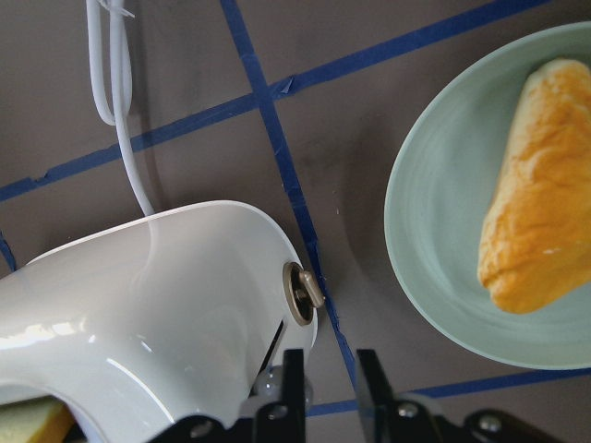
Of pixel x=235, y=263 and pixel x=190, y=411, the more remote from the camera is pixel x=235, y=263.
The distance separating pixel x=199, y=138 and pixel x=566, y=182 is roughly 21.7 cm.
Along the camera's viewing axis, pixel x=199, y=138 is 28.7 cm out.
